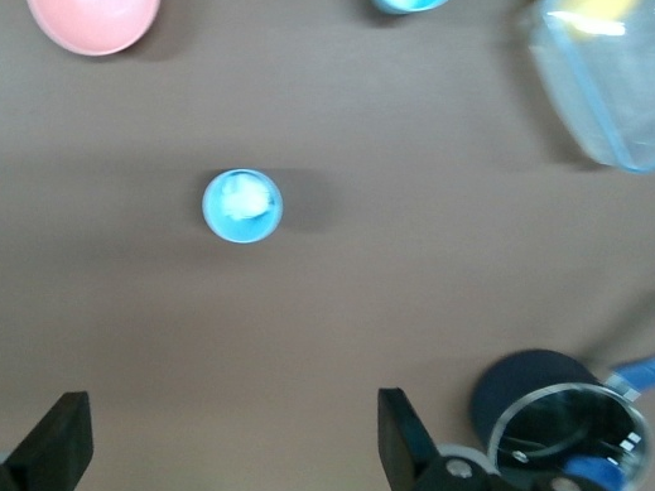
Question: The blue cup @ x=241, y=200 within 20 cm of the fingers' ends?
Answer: no

